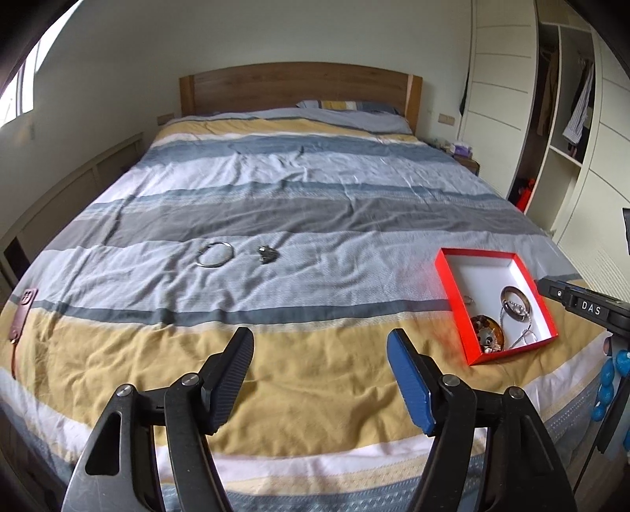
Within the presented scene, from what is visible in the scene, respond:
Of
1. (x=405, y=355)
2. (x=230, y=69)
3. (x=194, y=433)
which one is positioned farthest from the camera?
(x=230, y=69)

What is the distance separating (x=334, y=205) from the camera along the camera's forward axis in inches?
21.94

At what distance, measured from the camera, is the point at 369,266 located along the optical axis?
15.96 inches

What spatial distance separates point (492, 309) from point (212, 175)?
819mm

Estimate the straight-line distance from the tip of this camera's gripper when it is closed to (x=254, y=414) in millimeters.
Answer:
152

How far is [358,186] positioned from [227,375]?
0.658m

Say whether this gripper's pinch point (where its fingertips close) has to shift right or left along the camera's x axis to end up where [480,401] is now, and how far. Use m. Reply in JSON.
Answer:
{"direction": "right", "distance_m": 0.058}

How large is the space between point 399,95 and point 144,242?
1.920 m

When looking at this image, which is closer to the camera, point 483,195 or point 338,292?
point 338,292

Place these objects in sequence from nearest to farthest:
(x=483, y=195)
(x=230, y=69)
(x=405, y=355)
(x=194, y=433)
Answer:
(x=194, y=433), (x=405, y=355), (x=483, y=195), (x=230, y=69)

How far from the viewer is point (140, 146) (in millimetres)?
1470

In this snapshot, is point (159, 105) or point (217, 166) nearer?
point (217, 166)

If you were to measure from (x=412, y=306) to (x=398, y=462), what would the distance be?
22.6cm

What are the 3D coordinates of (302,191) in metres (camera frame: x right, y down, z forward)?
(-0.046, -0.199, 0.608)

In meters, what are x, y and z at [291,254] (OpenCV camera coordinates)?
(-0.049, -0.024, 0.414)

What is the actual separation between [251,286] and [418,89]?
6.447 feet

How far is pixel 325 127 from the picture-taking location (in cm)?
124.4

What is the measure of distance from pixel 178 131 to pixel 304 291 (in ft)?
4.569

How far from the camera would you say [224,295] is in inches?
13.27

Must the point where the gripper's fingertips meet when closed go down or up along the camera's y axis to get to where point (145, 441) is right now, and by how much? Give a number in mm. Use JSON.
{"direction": "down", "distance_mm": 25}

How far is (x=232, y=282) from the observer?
358 millimetres

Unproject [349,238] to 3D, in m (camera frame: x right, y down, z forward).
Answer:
(0.057, -0.058, 0.460)

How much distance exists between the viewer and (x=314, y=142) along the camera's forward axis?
1.030 metres

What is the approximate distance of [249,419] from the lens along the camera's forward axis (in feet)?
0.667

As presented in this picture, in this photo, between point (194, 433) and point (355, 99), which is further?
point (355, 99)

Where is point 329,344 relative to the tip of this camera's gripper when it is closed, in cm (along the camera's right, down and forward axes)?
(1.2, 5.8, 15.6)

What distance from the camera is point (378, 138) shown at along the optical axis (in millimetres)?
1222
